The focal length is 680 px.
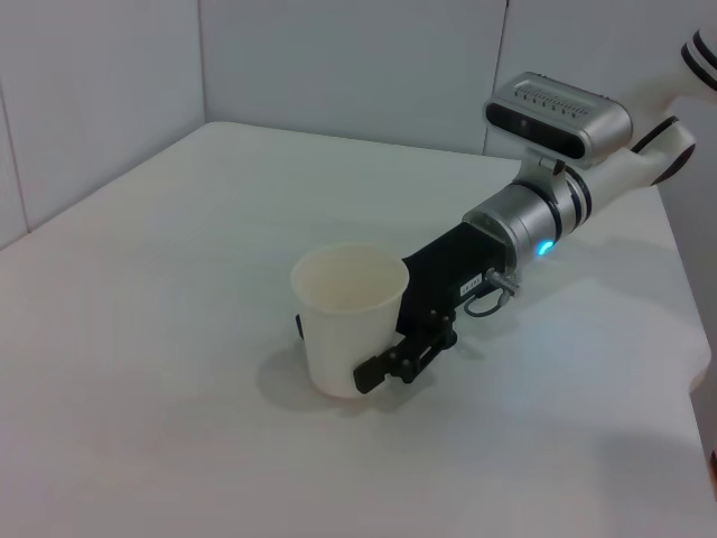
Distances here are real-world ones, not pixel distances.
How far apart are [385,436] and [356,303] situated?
3.42 inches

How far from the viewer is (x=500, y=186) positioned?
818 millimetres

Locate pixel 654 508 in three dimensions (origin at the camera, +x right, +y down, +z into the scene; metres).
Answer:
(0.172, 0.134, 0.391)

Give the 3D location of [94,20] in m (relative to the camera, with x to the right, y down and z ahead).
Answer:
(-0.255, -0.250, 0.685)

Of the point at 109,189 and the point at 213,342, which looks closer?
the point at 213,342

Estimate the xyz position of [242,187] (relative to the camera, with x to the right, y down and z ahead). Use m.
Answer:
(-0.122, -0.095, 0.767)

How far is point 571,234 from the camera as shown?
708 mm

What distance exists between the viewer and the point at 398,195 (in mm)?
775

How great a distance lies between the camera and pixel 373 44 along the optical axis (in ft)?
2.84

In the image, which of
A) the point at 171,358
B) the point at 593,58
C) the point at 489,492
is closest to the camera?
the point at 489,492

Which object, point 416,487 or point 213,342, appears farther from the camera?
point 213,342

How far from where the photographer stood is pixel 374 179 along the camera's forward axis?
812 millimetres

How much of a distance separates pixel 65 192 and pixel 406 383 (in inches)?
16.81

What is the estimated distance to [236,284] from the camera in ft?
1.91

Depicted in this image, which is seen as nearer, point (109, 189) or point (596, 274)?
point (596, 274)

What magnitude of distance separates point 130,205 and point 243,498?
41.7cm

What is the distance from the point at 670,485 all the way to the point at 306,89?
67.5cm

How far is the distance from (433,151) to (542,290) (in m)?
0.36

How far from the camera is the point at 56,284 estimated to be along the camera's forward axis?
1.848 ft

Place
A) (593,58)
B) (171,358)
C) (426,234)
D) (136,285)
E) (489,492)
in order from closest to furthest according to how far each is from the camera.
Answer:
1. (489,492)
2. (171,358)
3. (136,285)
4. (426,234)
5. (593,58)

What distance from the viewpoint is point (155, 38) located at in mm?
800

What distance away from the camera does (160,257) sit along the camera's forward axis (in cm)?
61.4

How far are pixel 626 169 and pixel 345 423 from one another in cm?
29.4
